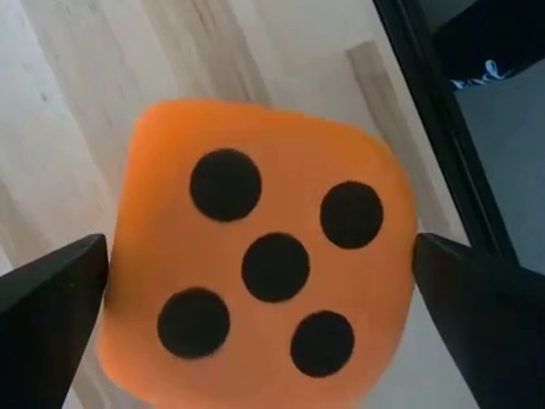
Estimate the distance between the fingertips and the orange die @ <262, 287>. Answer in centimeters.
It measures 1.2 cm.

